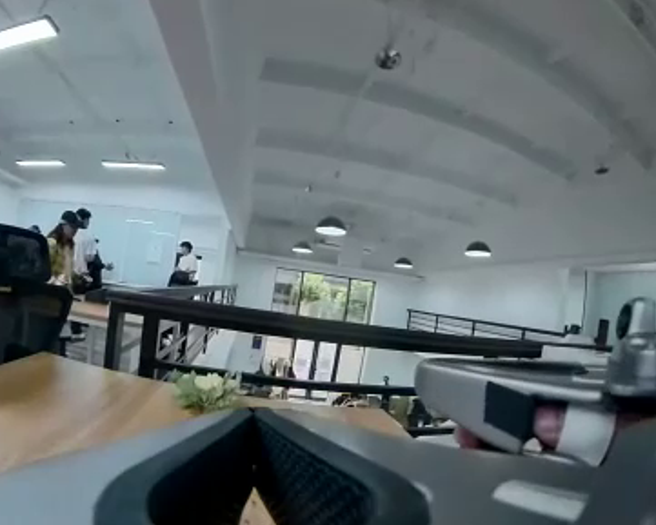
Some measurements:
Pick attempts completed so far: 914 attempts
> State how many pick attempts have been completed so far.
914 pick attempts have been completed so far.
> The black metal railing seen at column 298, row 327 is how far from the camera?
~3.0 feet.
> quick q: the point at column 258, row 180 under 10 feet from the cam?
No.
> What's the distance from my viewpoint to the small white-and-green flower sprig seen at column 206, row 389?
~2.1 feet.
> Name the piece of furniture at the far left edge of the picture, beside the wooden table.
A black office chair
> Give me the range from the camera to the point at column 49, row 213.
~12.4 feet.
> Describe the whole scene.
This is a bright indoor space with white walls, a high white ceiling and hanging dome lamps. A wooden surface with a small plant is in the foreground, next to grey and black equipment, with dark railings beyond it. A few people stand in the background on the left, and glass doors with greenery outside are near the centre.
